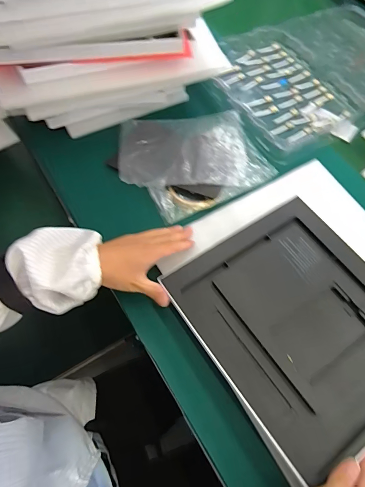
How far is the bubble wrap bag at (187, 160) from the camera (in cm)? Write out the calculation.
Endpoints: (116, 169), (277, 170)
Real size ≈ 26.8 cm
Size in pixels = √((277 - 116)² + (170 - 169)²) = 161 px
Focal length ≈ 320 px
Depth = focal length · real size / size in pixels = 320 · 26.8 / 161 = 53.3 cm
